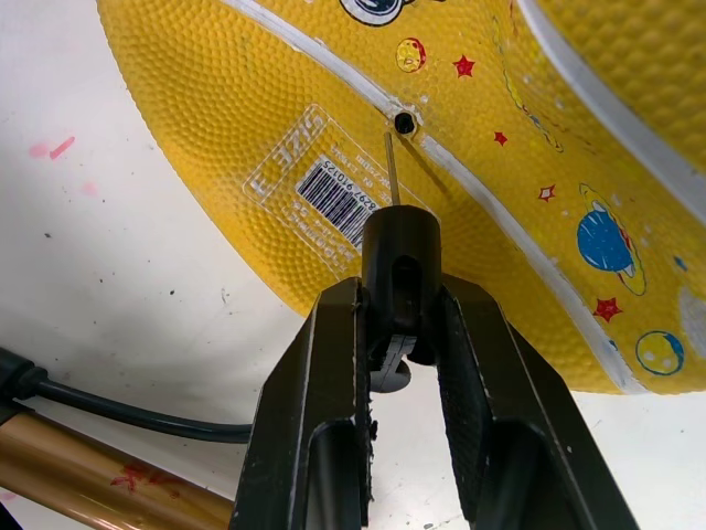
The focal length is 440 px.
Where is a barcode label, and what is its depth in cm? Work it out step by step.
Position in the image: (337, 198)
Edge pixels: (326, 217), (356, 185)
Apparent size = sqrt((356 - 326)^2 + (217 - 185)^2) = 44 px
Actual size ≈ 1.2 cm
Distance = focal length * actual size / apparent size = 440 * 1.2 / 44 = 12.0 cm
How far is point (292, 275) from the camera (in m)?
0.124
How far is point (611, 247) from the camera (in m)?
0.091
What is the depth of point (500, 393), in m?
0.064
